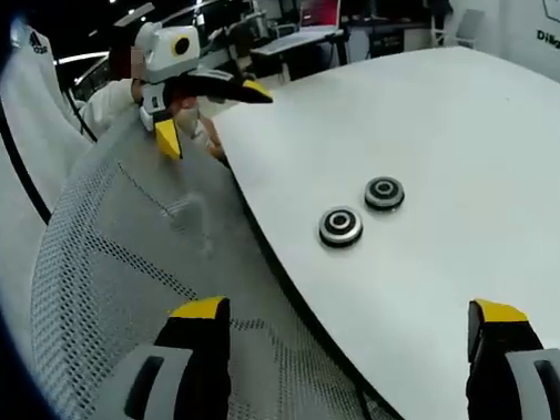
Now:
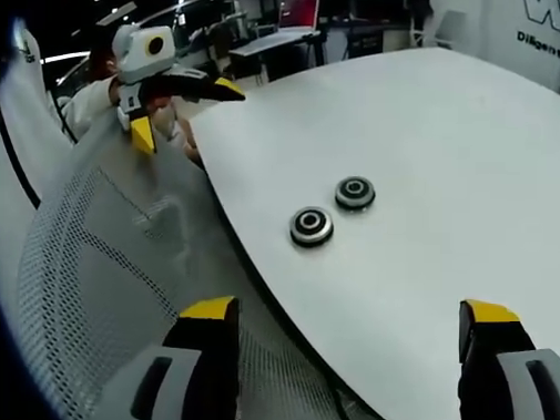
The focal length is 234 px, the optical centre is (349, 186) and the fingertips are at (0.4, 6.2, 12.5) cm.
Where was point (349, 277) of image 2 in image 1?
[378, 279]
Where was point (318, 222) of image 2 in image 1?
[348, 222]
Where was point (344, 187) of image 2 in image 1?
[373, 188]
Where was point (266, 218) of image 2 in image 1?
[295, 217]
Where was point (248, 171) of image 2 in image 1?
[276, 170]
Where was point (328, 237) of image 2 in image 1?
[358, 238]
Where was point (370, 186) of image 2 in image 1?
[400, 187]
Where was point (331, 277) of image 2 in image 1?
[359, 278]
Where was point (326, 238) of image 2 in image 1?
[356, 238]
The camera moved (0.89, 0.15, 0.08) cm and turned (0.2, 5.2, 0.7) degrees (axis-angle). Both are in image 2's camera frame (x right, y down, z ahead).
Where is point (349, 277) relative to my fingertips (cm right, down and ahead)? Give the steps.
Match in image 1: (378, 279)
Lens distortion: small
Without the rotation = (378, 279) rotated by (-0.2, -5.2, -0.7) degrees = (358, 279)
Shift in x = 358 - 349 = 9 px, too small to triangulate
Estimated depth ≈ 20.1 cm
Right of the camera ≈ 0.0 cm
Down from the camera ≈ 8.3 cm
Offset = (right, down, depth) - fingertips = (0.0, 8.3, 20.1) - (0.4, 6.2, 12.5) = (-0.4, 2.1, 7.6) cm
Would the fingertips close on that exact spot? no
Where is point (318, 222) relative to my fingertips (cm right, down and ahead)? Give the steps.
Match in image 1: (348, 222)
Lens distortion: small
Without the rotation = (348, 222) rotated by (-0.2, -5.2, -0.7) degrees = (327, 223)
Shift in x = 327 - 318 = 9 px, too small to triangulate
Estimated depth ≈ 22.3 cm
Right of the camera = (x - centre x) · depth / focal length = (318 - 349) · 22.3 / 234 = -3.0 cm
Down from the camera = (y - centre y) · depth / focal length = (222 - 186) · 22.3 / 234 = 3.4 cm
Offset = (right, down, depth) - fingertips = (-3.0, 3.4, 22.3) - (0.4, 6.2, 12.5) = (-3.4, -2.8, 9.8) cm
Would the fingertips close on that exact spot? no
